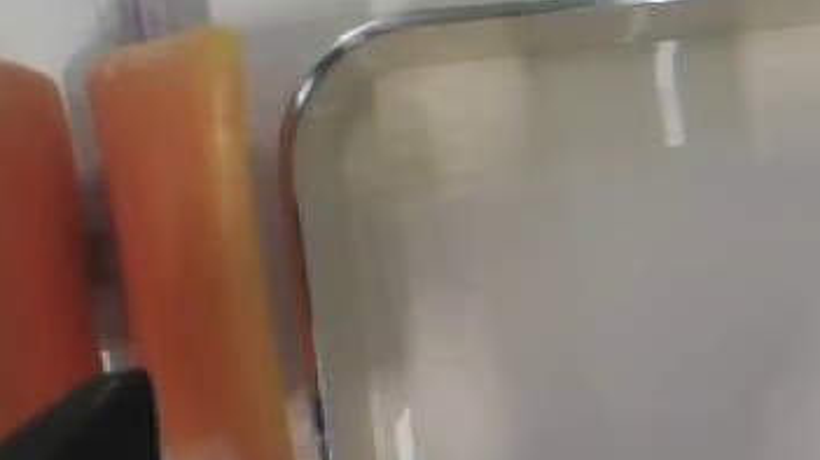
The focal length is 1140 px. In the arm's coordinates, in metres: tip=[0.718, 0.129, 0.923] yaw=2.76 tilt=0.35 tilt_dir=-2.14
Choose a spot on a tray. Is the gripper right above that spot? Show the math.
Tray: at (610, 232)
Spot straight below the gripper: (446, 258)
Gap right in the image ≈ 0.035 m
Gap up in the image ≈ 0.006 m
Image right, in the arm's axes = (cos(yaw), sin(yaw)) = (cos(2.76), sin(2.76)) = (-0.928, 0.372)
Image up, in the arm's axes = (-sin(yaw), cos(yaw)) = (-0.372, -0.928)
Move = gap right · image right + gap up · image up = 0.035 · (-0.928, 0.372) + 0.006 · (-0.372, -0.928) = (-0.035, 0.007) m
Goal = tip + move = (0.718, 0.129) + (-0.035, 0.007) = (0.683, 0.136) m
Length of the move = √((-0.035)² + 0.007²) = 0.036 m
Lined up (within 0.02 m)? 0.036 ≥ 0.02, so no
